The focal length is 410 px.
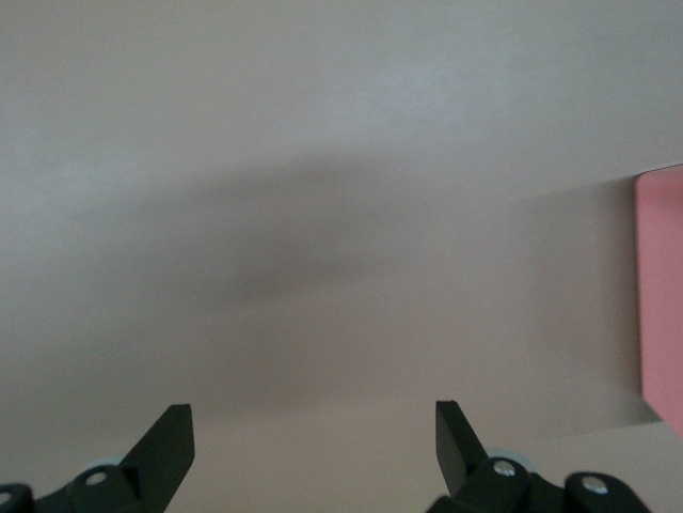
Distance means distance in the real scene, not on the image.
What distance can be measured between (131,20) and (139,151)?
5.19 inches

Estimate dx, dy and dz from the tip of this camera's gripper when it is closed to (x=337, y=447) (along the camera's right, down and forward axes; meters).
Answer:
(0.002, 0.199, 0.399)

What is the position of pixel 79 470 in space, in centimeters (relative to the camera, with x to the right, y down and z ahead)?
(-37.5, 30.1, 57.9)

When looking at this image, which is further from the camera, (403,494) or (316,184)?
(403,494)

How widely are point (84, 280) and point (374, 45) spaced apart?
43.6 centimetres

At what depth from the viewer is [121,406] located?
1.806 ft

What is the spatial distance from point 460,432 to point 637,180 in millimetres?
466

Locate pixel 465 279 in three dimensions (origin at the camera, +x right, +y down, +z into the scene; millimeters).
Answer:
(146, 26, 496)

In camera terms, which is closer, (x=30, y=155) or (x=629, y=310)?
(x=30, y=155)

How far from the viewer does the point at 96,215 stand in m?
0.48

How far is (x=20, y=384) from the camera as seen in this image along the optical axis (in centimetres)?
54.3

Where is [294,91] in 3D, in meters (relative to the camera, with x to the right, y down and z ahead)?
(-0.054, -0.179, 0.441)

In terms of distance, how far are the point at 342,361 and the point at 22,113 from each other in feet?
1.52

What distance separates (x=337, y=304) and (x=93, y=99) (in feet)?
1.17

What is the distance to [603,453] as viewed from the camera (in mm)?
560

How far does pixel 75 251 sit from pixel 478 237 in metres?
0.48

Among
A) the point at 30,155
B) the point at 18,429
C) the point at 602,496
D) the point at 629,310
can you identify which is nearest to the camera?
the point at 602,496

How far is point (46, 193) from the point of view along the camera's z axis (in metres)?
0.48

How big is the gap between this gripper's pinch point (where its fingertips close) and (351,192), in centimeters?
33.5

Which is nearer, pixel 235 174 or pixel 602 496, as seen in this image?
pixel 602 496

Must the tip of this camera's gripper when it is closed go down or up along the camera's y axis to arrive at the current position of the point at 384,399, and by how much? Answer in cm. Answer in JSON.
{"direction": "down", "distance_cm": 12.5}

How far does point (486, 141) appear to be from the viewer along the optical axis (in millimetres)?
452

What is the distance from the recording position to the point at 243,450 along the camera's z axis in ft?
1.85

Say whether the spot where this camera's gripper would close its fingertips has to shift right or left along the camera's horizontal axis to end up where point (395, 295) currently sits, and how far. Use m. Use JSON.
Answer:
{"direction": "right", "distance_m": 0.073}

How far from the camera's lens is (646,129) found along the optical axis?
17.54 inches

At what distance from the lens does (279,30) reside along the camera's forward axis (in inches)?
16.75

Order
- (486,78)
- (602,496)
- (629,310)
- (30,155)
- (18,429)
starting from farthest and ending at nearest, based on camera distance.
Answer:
(18,429)
(629,310)
(30,155)
(486,78)
(602,496)
